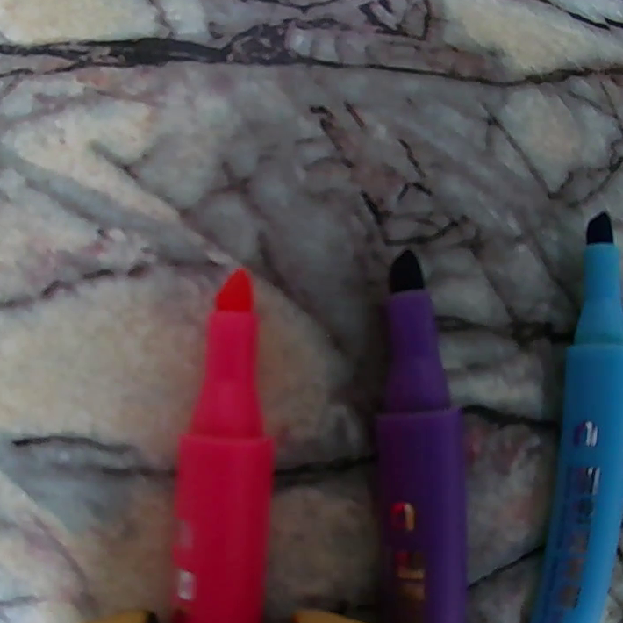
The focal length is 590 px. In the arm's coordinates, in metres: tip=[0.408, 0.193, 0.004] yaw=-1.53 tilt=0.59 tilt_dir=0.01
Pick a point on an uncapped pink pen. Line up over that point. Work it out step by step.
Uncapped pink pen: at (225, 440)
Spot straight below the gripper: (239, 590)
Offset right in the picture ≈ -0.003 m
Offset up in the picture ≈ 0.027 m
Picture right, in the arm's axes = (cos(yaw), sin(yaw)) = (cos(-1.53), sin(-1.53)) = (0.041, -0.999)
Picture up, in the arm's axes = (-sin(yaw), cos(yaw)) = (0.999, 0.041)
Move = offset right * picture right + offset up * picture up = -0.003 * (0.041, -0.999) + 0.027 * (0.999, 0.041) = (0.027, 0.004) m
Goal = tip + move = (0.408, 0.193) + (0.027, 0.004) = (0.435, 0.197) m
Distance to move = sqrt(0.027^2 + 0.004^2) = 0.027 m
Lined up to begin with (within 0.02 m)? 0.027 >= 0.02, so no
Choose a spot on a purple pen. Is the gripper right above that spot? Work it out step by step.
Purple pen: at (419, 440)
Spot straight below the gripper: (239, 590)
Offset right in the picture ≈ 0.028 m
Offset up in the picture ≈ 0.026 m
Picture right, in the arm's axes = (cos(yaw), sin(yaw)) = (cos(-1.53), sin(-1.53)) = (0.041, -0.999)
Picture up, in the arm's axes = (-sin(yaw), cos(yaw)) = (0.999, 0.041)
Move = offset right * picture right + offset up * picture up = 0.028 * (0.041, -0.999) + 0.026 * (0.999, 0.041) = (0.027, -0.027) m
Goal = tip + move = (0.408, 0.193) + (0.027, -0.027) = (0.435, 0.166) m
Distance to move = sqrt(0.027^2 + (-0.027)^2) = 0.038 m
Lined up (within 0.02 m)? 0.038 >= 0.02, so no
